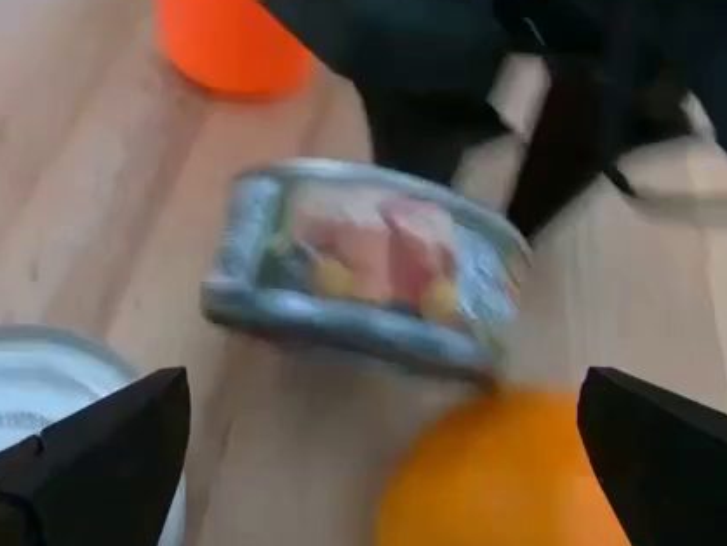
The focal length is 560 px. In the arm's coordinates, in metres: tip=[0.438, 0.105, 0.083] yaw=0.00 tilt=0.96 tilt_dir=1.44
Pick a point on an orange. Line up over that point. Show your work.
Orange: pixel (496, 526)
Going straight down, the gripper lands at: (317, 489)
Offset right in the image ≈ 0.036 m
Offset up in the image ≈ -0.017 m
Image right, in the arm's axes = (cos(yaw), sin(yaw)) = (cos(0.00), sin(0.00)) = (1.000, 0.000)
Image up, in the arm's axes = (-sin(yaw), cos(yaw)) = (0.000, 1.000)
Move = offset right × image right + offset up × image up = 0.036 × (1.000, 0.000) + (-0.017) × (0.000, 1.000) = (0.036, -0.017) m
Target = tip + move = (0.438, 0.105) + (0.036, -0.017) = (0.474, 0.088) m
Distance to move = √(0.036² + (-0.017)²) = 0.040 m
Lined up already (within 0.02 m)? 0.040 ≥ 0.02, so no
